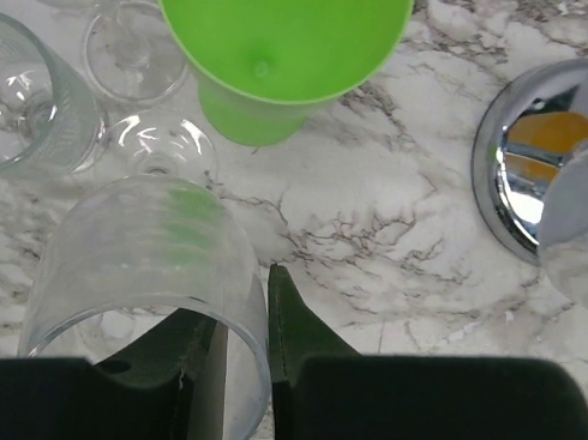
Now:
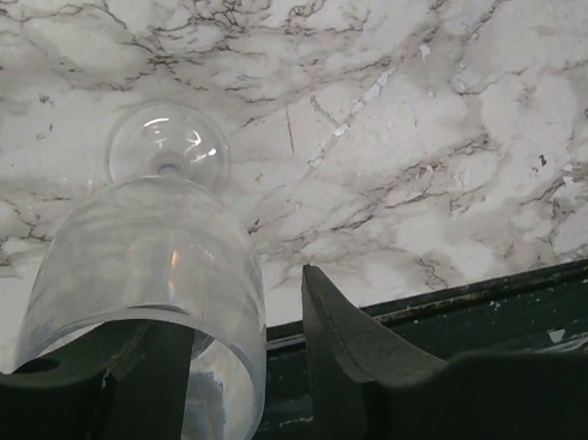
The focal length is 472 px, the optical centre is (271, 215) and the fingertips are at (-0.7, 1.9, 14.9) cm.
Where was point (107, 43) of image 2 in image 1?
[269, 231]
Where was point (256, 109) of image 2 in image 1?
[359, 316]
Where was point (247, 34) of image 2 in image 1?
[372, 258]
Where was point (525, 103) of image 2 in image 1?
out of view
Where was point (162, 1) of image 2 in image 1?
[318, 216]
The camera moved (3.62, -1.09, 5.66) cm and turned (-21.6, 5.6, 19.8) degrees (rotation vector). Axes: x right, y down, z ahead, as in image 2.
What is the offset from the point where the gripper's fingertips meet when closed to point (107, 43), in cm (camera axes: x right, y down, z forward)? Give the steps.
Same point in image 1: (269, 231)
Lens distortion: small
Corrected for the turn = (269, 231) rotated by (21.6, -5.6, -19.8) degrees = (195, 58)
Parallax in x = 195 - 107 = 88 px
Pixels from centre = 195 - 271 = -76 px
Depth = (focal length * move right - pixels from centre * move ahead) / parallax = (472 * 3.62 - (-76) * 5.66) / 88 = (1708.64 - (-430.16)) / 88 = 2138.8 / 88 = 24.3 cm
Right of the camera = (x - centre x) * depth / focal length = (107 - 271) * 24.3 / 472 = -8.4 cm
Down from the camera = (y - centre y) * depth / focal length = (43 - 215) * 24.3 / 472 = -8.9 cm
From the fingertips = (right, down, depth) - fingertips = (-8.4, -8.9, 24.3) - (-0.7, 1.9, 14.9) = (-7.7, -10.8, 9.4) cm
Would closing now pinch that exact spot? no
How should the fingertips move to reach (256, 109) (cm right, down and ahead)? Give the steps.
Same point in image 1: (359, 316)
Lens distortion: small
Corrected for the turn = (359, 316) rotated by (21.6, -5.6, -19.8) degrees = (310, 111)
Parallax in x = 310 - 256 = 54 px
Pixels from centre = 310 - 271 = 39 px
Depth = (focal length * move right - pixels from centre * move ahead) / parallax = (472 * 3.62 - 39 * 5.66) / 54 = (1708.64 - 220.74) / 54 = 1487.9 / 54 = 27.6 cm
Right of the camera = (x - centre x) * depth / focal length = (256 - 271) * 27.6 / 472 = -0.9 cm
Down from the camera = (y - centre y) * depth / focal length = (109 - 215) * 27.6 / 472 = -6.2 cm
From the fingertips = (right, down, depth) - fingertips = (-0.9, -6.2, 27.6) - (-0.7, 1.9, 14.9) = (-0.2, -8.1, 12.7) cm
Would closing now pinch that exact spot? no
